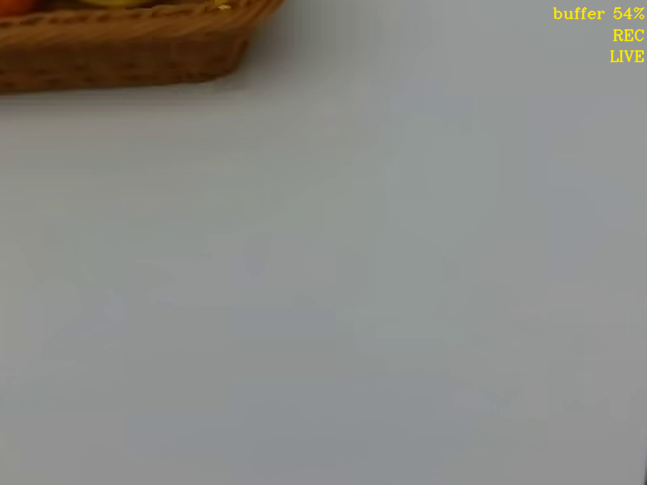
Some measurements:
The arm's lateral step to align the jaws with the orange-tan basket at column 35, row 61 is 10 centimeters left.
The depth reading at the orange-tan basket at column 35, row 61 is 53 centimeters.
